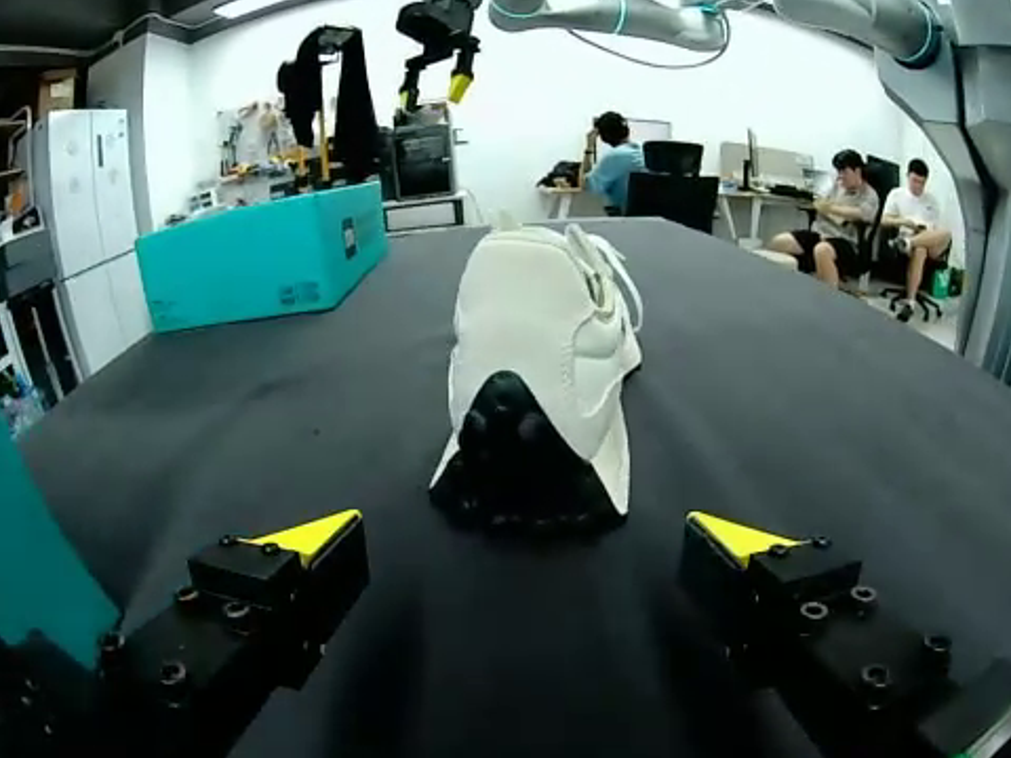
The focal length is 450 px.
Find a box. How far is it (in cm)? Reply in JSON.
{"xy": [289, 255], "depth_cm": 45.7}
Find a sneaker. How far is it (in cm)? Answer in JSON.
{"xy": [546, 350], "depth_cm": 14.9}
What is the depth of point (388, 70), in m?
2.661
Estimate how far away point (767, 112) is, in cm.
296.6
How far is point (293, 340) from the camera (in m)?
0.409
